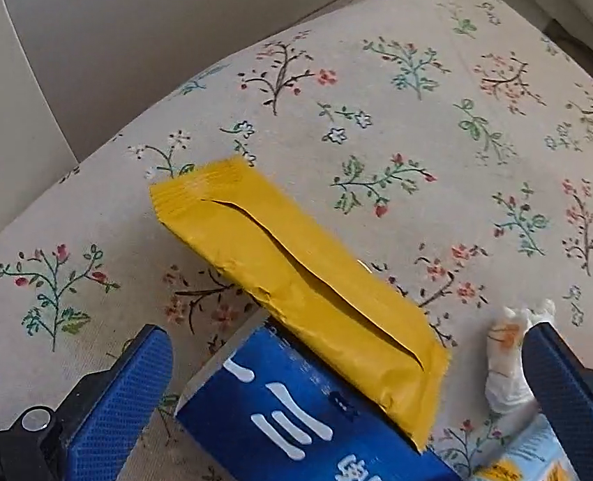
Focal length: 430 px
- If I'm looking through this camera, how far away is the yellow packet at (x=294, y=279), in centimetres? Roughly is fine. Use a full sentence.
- The z-distance from the camera to the yellow packet at (x=294, y=279) is 14 centimetres.
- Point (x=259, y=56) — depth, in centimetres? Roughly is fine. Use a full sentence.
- Looking through the camera, point (x=259, y=56) is about 21 centimetres away.
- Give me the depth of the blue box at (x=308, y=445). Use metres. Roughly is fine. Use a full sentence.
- From where the picture was taken, the blue box at (x=308, y=445) is about 0.13 metres away.
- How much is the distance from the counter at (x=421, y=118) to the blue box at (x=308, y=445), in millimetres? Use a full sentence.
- The actual distance between the counter at (x=421, y=118) and the blue box at (x=308, y=445) is close to 174 millimetres.
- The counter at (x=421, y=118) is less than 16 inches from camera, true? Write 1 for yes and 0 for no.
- 1
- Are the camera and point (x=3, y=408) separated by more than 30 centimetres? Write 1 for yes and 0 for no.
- 0
